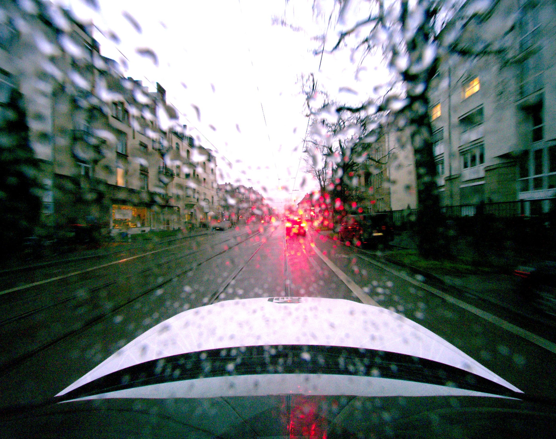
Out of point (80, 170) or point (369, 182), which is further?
point (369, 182)

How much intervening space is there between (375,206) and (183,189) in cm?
3208

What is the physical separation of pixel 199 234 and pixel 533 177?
1128 inches

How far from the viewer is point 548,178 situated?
13200 mm

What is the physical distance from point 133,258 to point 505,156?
23.0 m

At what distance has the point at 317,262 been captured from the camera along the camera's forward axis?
7.38 m

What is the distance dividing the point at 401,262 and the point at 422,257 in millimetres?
639

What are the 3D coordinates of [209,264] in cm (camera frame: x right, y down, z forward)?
(-252, 159, 724)

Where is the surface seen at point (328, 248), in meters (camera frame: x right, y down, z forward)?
(2.47, 1.61, 11.10)

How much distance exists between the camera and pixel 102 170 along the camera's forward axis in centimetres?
1959

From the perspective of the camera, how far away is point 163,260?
26.8ft

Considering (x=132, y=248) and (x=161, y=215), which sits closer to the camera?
(x=132, y=248)

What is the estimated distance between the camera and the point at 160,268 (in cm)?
688

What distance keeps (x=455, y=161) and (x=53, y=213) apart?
105 ft

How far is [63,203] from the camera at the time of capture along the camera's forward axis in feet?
52.7

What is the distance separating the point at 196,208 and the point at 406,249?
38203 millimetres

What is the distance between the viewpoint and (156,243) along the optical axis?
15750 mm

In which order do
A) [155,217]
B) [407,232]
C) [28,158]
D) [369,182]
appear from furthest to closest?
[369,182] → [155,217] → [28,158] → [407,232]

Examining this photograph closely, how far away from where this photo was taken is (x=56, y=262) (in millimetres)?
8358

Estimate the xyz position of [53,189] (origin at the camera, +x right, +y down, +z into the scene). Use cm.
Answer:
(-1667, -210, 1519)

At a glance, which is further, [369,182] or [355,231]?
[369,182]

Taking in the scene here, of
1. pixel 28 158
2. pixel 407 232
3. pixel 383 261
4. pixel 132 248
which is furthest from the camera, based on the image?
pixel 132 248

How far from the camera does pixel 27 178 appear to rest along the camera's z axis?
9338mm
